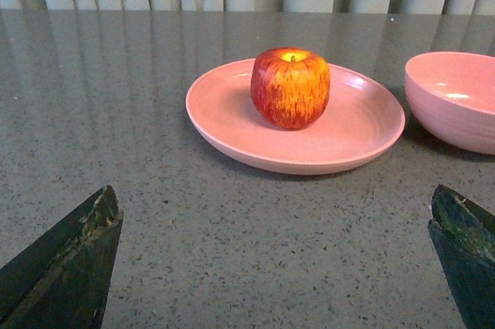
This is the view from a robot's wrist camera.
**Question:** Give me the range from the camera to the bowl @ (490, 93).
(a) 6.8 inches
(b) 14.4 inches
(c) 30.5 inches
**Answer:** (b) 14.4 inches

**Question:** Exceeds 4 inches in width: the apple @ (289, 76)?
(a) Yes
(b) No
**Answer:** (b) No

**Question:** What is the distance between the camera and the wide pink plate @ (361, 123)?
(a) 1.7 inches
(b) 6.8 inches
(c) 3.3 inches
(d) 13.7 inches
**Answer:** (d) 13.7 inches

